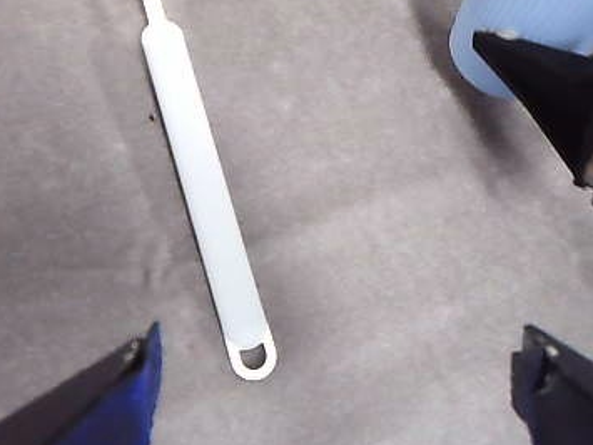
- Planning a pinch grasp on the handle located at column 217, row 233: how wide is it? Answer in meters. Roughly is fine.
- 0.02 m
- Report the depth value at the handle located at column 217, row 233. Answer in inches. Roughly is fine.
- 13 in
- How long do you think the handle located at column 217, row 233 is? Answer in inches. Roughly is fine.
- 7 in
